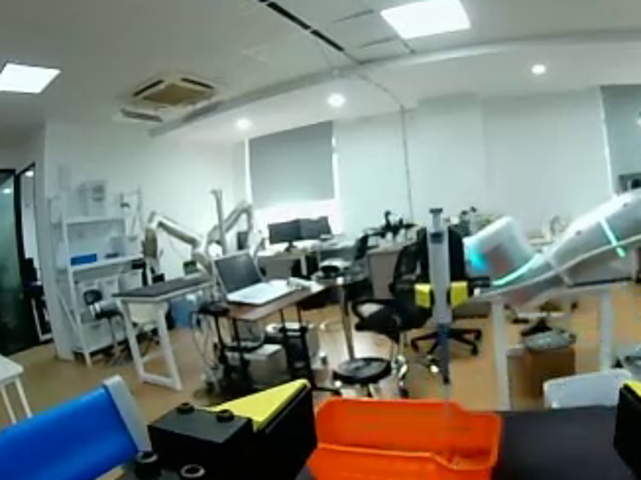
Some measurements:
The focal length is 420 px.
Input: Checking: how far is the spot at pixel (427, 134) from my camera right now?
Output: 198 in.
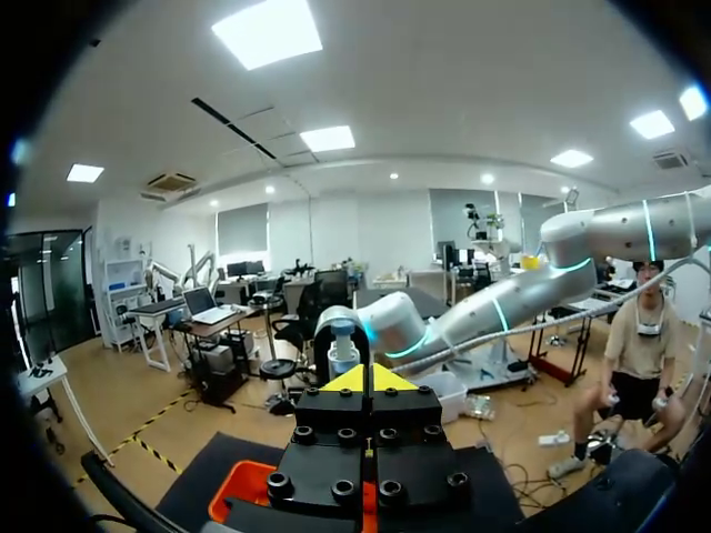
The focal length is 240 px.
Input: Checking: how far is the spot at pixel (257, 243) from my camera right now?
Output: 194 in.
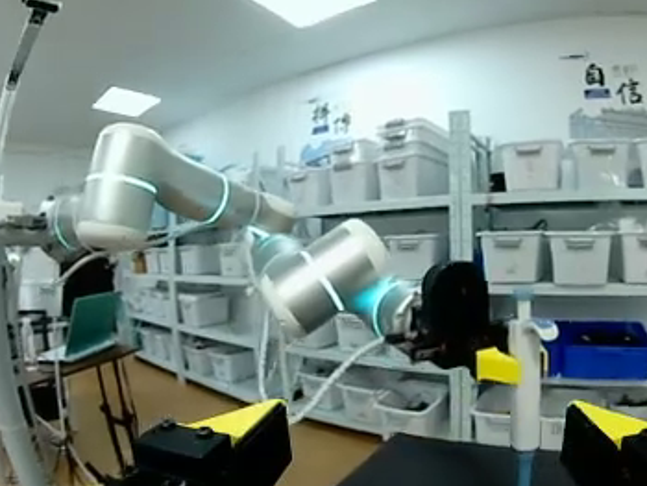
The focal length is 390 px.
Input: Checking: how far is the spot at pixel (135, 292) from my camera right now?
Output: 156 in.
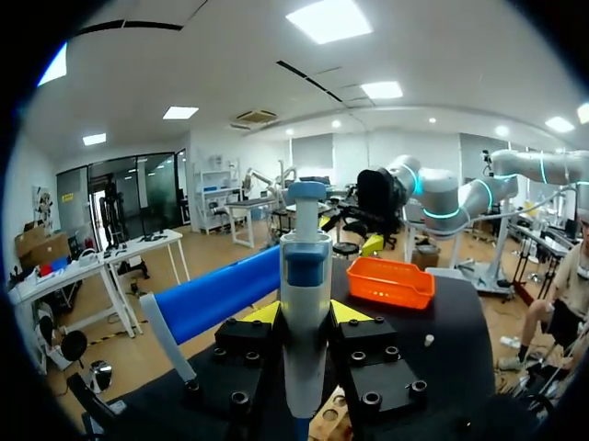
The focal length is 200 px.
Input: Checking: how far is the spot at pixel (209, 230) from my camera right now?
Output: 174 in.
